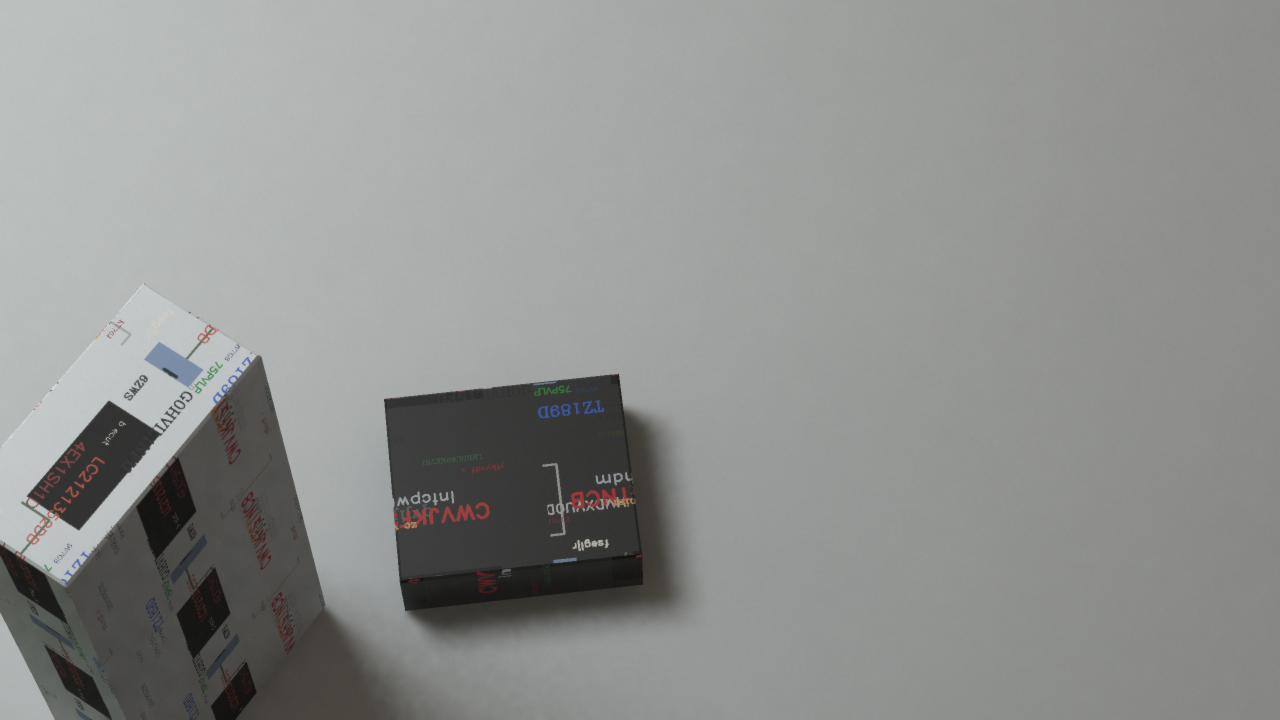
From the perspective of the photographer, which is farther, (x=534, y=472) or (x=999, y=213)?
(x=999, y=213)

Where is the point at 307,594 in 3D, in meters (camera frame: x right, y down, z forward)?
(-0.104, 0.074, 0.917)

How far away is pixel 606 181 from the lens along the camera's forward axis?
1.01 metres

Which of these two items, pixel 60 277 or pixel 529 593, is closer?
pixel 529 593

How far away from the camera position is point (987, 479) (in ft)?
3.14

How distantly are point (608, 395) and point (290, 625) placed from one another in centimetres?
12.6

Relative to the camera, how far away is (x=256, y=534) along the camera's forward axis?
852 mm

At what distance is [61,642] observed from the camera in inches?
31.90

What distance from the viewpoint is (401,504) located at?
3.048 feet

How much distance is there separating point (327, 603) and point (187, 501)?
151 mm

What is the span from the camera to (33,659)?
851 mm

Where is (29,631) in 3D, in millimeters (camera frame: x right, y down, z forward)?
(-172, 77, 824)

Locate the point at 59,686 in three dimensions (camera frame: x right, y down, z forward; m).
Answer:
(-0.171, 0.096, 0.859)

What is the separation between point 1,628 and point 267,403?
0.18 metres

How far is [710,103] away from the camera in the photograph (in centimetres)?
102.7

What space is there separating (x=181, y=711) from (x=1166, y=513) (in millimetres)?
323

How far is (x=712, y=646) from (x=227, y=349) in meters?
0.22

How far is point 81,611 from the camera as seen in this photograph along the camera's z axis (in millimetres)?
771

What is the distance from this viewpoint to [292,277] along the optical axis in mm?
995

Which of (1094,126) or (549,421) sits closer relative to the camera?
(549,421)

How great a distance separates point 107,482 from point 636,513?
0.21 metres
